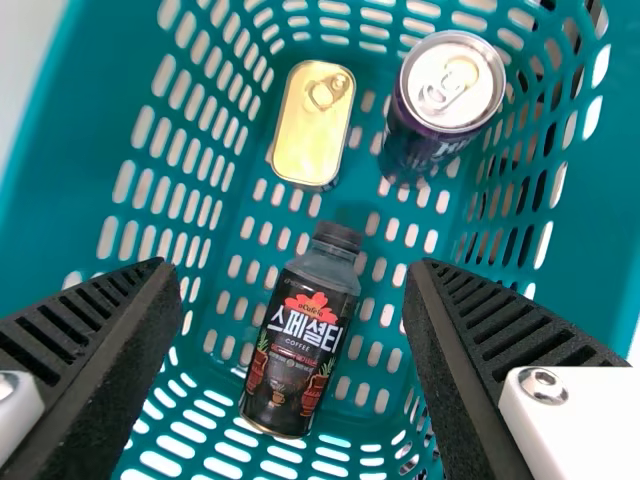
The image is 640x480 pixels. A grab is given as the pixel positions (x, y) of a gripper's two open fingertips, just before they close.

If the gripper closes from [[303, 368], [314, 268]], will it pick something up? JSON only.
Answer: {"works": false, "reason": "too_narrow"}

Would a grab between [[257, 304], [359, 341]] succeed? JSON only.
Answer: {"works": true}

